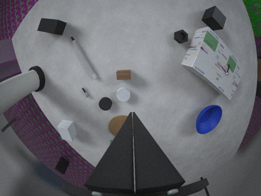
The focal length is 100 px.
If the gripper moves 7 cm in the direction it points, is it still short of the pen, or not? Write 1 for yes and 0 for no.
1

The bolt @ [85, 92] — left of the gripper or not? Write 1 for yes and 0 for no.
1

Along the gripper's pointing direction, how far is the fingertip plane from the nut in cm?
13.4 cm

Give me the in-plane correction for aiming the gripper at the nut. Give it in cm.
right 13.2 cm and up 13.6 cm

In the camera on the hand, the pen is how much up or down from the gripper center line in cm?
up 7.2 cm

